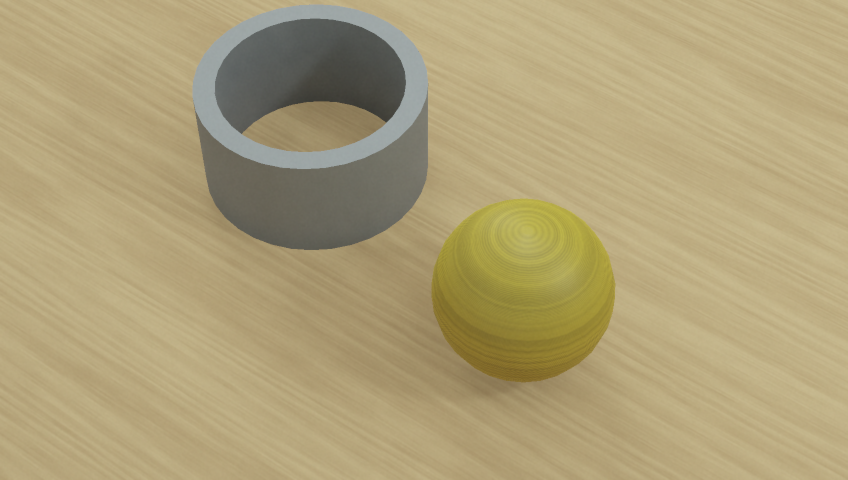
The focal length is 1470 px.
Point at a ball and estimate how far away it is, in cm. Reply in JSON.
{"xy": [523, 290], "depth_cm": 50.1}
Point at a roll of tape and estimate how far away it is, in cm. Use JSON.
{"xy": [304, 72], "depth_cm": 63.0}
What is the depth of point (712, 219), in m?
0.600
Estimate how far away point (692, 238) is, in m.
0.594
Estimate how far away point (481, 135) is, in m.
0.631
